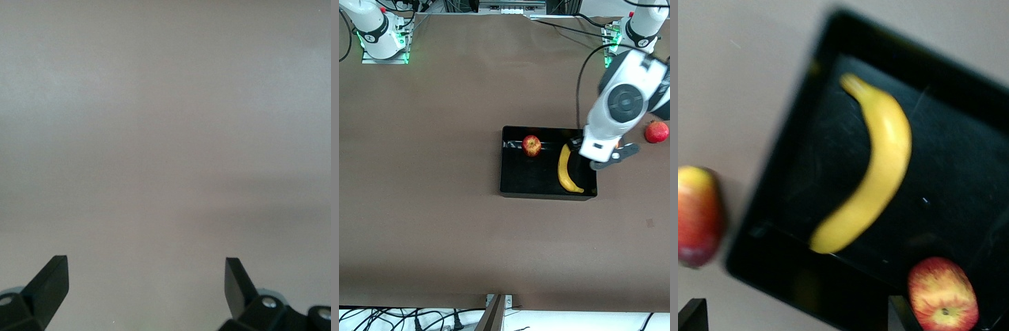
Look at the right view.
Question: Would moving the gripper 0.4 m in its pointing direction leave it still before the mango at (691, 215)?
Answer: no

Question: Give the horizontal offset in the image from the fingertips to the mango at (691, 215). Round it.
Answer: left: 13 cm

